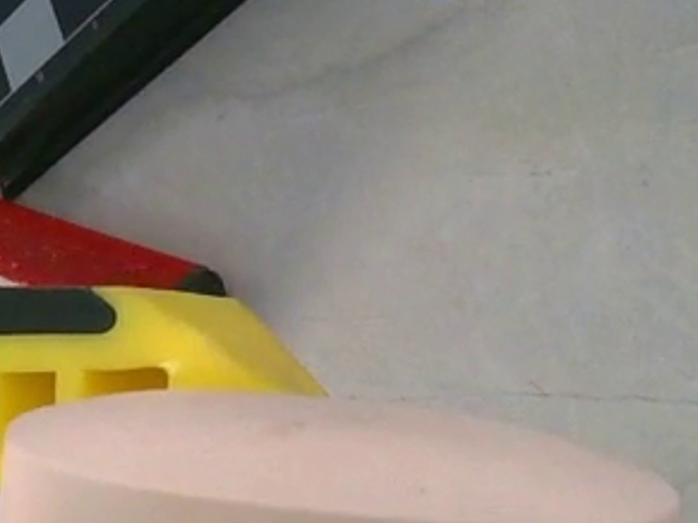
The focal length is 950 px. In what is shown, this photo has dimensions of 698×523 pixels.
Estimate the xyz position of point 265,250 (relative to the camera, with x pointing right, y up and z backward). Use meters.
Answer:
(-0.038, 0.005, -0.418)

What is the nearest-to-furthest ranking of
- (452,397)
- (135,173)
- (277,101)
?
(452,397) < (277,101) < (135,173)

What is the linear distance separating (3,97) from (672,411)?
0.337 meters

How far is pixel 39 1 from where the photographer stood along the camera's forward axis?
1.511 ft

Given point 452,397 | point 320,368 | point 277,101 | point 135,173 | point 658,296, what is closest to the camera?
point 658,296

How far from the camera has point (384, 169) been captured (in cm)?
39.7

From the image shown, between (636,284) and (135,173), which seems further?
(135,173)

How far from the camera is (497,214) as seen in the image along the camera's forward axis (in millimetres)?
370

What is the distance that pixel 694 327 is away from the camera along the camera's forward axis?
1.083 feet

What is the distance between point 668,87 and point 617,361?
0.095 m

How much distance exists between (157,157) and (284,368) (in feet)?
1.167

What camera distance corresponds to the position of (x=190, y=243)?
43.8cm

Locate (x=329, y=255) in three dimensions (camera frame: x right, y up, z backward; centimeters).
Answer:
(-0.9, 0.2, -40.1)

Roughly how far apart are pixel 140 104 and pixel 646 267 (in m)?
0.255

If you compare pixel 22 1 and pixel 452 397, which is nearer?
pixel 452 397

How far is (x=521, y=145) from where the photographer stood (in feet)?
1.216

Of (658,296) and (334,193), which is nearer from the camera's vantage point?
(658,296)

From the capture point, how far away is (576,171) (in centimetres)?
35.9

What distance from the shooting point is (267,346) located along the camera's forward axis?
122 millimetres

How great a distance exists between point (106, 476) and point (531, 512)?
0.032 metres

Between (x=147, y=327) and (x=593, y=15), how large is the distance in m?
0.295

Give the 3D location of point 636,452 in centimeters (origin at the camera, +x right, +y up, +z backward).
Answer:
(9.4, -6.4, -32.9)

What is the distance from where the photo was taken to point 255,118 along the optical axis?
0.434 meters
